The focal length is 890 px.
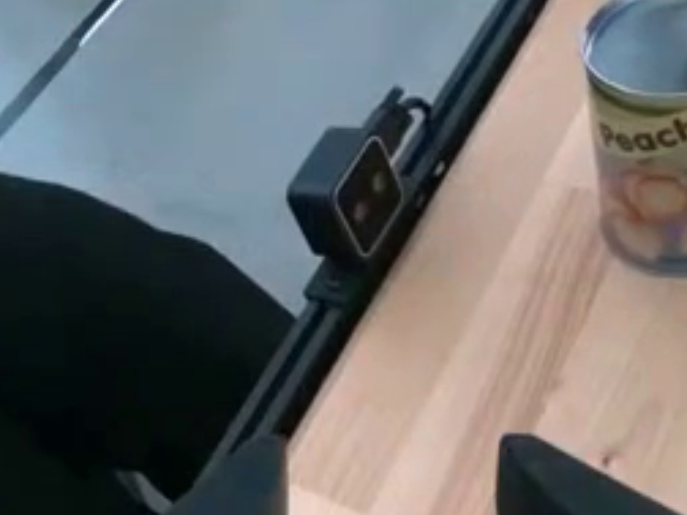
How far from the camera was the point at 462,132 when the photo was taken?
1.514ft

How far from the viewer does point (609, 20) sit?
12.78 inches

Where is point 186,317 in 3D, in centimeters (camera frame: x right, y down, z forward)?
(-8.4, 3.3, 46.8)

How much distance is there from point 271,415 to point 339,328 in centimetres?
5.1

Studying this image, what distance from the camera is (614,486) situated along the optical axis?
8.6cm

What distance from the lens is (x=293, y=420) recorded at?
376mm

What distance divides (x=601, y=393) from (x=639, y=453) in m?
0.03

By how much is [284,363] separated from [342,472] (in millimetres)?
61

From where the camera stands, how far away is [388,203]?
40.9cm

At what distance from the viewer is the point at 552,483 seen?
8.8 centimetres

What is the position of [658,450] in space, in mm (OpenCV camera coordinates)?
(113, 70, 315)

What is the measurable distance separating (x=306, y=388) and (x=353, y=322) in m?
0.04

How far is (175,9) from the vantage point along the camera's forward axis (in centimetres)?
217.6

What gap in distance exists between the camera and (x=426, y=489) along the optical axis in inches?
13.09

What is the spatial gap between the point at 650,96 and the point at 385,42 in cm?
157.5

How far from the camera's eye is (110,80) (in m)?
2.06

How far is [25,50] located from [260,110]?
0.82 metres

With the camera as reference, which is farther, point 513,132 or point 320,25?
point 320,25

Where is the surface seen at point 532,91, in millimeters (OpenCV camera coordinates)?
(96, -84, 461)
